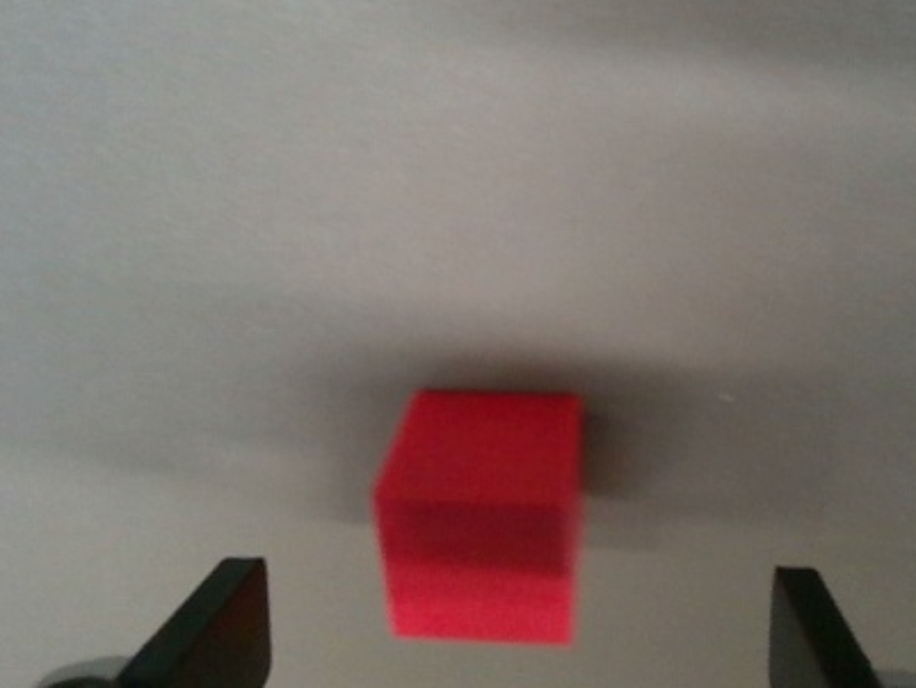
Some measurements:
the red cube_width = 3.5 cm
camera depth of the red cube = 15.3 cm
